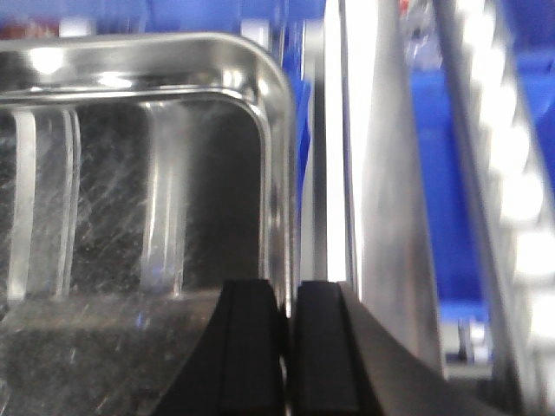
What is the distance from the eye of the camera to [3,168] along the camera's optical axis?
0.208 metres

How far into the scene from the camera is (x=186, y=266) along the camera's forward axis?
195 mm

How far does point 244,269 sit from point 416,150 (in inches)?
4.86

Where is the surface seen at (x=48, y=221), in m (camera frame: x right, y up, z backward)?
(-0.111, -0.013, -0.210)

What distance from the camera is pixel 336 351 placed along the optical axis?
0.085m

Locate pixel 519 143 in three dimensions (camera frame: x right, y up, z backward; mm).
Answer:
(146, 31, -262)

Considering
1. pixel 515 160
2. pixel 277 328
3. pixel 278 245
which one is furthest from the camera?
pixel 515 160

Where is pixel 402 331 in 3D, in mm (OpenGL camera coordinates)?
(57, -63, -197)

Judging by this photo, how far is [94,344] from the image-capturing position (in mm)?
187

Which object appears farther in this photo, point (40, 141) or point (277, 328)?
point (40, 141)

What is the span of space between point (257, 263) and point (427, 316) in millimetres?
84

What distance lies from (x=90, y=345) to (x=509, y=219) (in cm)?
22.2

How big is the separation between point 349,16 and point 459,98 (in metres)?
0.090

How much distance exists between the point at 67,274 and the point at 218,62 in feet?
0.393

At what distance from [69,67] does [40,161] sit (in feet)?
0.164

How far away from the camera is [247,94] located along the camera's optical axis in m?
0.200

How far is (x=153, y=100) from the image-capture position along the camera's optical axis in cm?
21.1

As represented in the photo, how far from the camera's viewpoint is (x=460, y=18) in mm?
311

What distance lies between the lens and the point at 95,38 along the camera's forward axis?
0.635ft

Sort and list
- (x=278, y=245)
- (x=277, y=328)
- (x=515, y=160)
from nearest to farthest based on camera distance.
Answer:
(x=277, y=328), (x=278, y=245), (x=515, y=160)

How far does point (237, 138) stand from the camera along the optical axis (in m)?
0.203
